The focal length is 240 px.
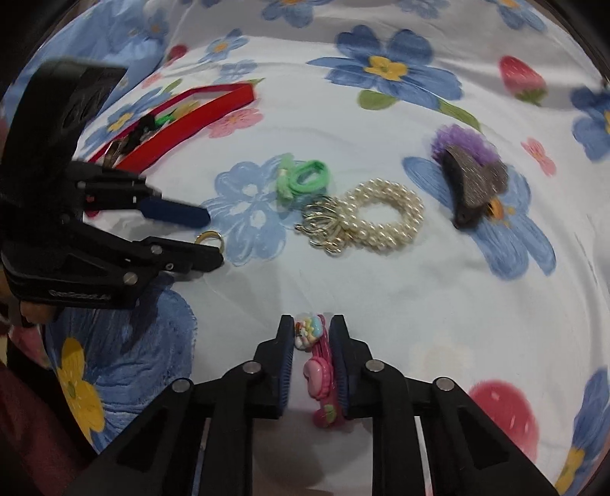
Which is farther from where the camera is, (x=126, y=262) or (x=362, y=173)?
(x=362, y=173)

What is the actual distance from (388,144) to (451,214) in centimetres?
9.7

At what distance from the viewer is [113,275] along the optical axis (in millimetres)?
78

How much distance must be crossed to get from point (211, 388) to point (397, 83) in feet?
1.443

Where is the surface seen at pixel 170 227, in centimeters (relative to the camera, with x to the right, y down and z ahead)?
(-11.5, -2.8, 16.8)

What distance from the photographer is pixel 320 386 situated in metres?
0.101

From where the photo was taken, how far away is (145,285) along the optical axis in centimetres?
9.3

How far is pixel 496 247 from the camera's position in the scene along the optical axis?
0.138 meters

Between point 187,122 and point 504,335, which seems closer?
point 504,335

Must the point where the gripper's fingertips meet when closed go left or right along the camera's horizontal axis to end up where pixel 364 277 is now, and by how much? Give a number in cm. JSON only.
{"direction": "right", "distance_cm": 3.2}

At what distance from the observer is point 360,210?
6.28 inches

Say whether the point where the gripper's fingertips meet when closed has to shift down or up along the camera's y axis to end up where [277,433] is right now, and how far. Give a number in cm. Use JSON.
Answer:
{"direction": "down", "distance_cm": 4.8}

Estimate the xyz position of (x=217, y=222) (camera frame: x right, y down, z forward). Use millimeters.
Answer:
(-70, -30, 168)

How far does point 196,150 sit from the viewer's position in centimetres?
22.4

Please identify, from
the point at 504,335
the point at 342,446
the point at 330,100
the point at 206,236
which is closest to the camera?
the point at 342,446

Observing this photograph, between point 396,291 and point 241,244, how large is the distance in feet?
0.347

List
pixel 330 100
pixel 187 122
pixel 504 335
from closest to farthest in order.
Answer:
pixel 504 335
pixel 187 122
pixel 330 100

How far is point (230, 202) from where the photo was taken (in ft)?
0.582

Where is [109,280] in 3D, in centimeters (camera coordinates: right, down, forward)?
(-8.7, 0.8, 7.4)

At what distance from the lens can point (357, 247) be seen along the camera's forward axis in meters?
0.149

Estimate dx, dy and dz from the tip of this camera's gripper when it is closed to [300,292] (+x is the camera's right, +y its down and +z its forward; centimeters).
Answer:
(-0.6, -1.8, 0.7)

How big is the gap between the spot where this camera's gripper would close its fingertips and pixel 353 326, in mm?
23

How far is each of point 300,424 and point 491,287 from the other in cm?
14.8

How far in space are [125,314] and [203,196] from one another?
4.66 inches

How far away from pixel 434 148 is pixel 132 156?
338 millimetres

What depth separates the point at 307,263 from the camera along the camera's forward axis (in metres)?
0.146

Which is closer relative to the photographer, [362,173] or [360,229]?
[360,229]
